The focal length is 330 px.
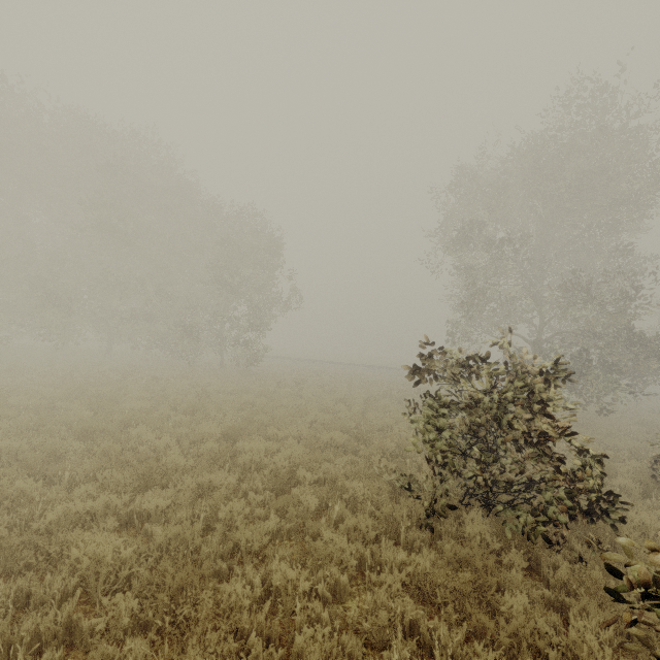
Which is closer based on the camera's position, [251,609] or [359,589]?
[251,609]

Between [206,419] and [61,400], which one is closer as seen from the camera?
[206,419]

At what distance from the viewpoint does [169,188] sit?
845 inches

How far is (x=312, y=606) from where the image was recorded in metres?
3.88

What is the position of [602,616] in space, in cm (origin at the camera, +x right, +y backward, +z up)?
(338, -409, -355)

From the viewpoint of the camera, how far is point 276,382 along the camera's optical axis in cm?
1900

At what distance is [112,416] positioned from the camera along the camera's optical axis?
34.1 ft

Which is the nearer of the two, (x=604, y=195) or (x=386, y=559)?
(x=386, y=559)

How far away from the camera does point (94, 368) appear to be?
18.1 metres

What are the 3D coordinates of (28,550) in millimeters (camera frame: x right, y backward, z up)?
(-4042, -4422, -2950)

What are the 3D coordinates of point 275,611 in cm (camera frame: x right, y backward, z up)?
(-67, -411, -350)

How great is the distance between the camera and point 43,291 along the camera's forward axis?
20078mm

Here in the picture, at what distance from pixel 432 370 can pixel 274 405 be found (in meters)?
9.37

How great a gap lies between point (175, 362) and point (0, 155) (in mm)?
16229

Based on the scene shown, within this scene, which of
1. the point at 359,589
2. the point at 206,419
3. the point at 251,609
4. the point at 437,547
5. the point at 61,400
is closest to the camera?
the point at 251,609

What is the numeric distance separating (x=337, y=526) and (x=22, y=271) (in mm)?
25621

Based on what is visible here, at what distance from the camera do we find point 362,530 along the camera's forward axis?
525cm

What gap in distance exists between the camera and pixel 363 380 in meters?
26.1

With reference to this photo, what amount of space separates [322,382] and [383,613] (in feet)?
65.0

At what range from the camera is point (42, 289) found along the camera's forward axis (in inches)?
817

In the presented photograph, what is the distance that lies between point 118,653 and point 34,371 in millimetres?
18320

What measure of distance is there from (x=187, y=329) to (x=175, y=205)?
32.1ft

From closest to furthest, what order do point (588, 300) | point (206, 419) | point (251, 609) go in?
point (251, 609) → point (206, 419) → point (588, 300)
